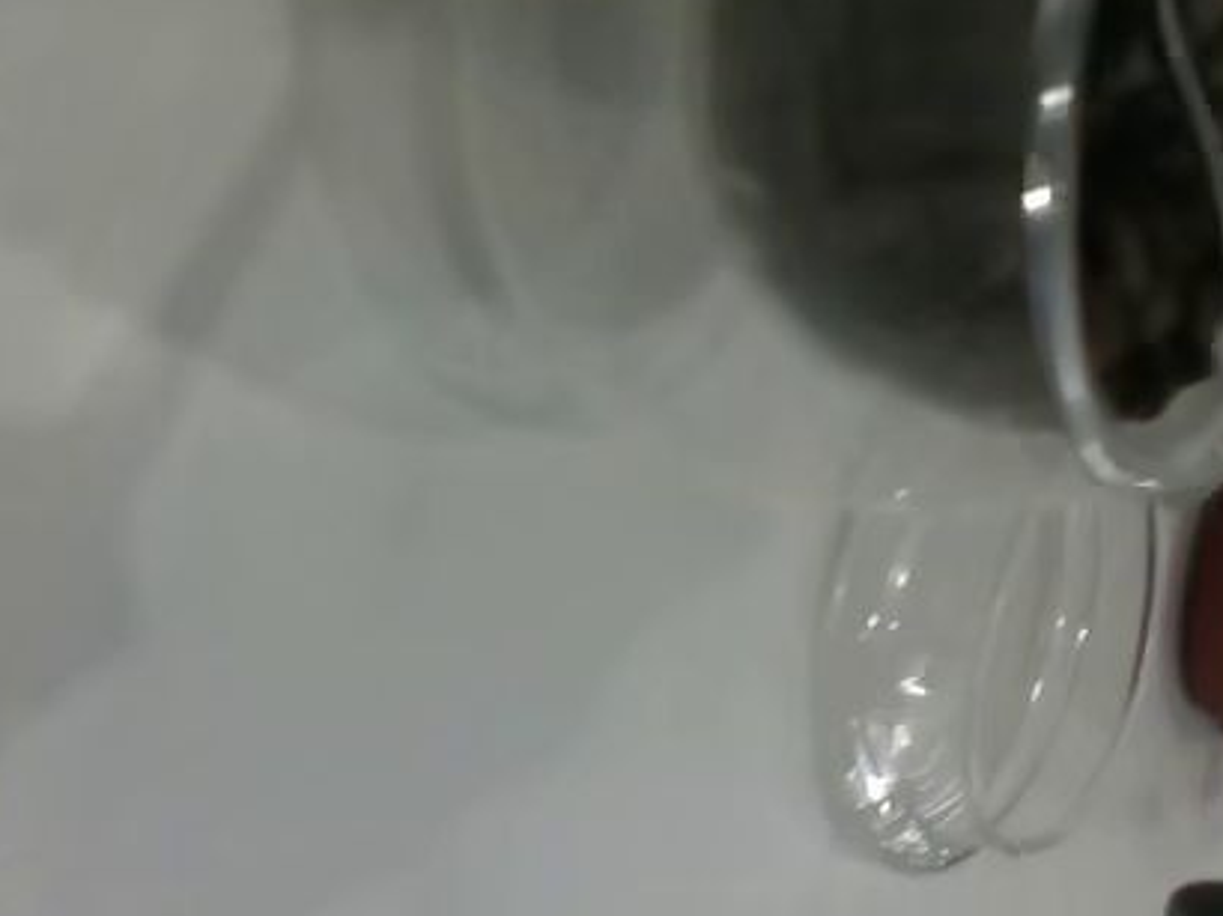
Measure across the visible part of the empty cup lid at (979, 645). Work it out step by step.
Real span ≈ 7.3 cm
Opposite edges: (942, 868), (1004, 497)
Apparent span = √((1004 − 942)² + (868 − 497)²) = 376 px
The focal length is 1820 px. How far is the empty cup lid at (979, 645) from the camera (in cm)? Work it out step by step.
Depth = focal length × real span / apparent span = 1820 × 7.3 / 376 = 35.3 cm
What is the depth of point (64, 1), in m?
0.17
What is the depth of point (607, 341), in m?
0.24
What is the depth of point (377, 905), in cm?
22.7
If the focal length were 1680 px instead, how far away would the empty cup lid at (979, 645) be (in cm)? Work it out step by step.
Depth = focal length × real span / apparent span = 1680 × 7.3 / 376 = 32.6 cm
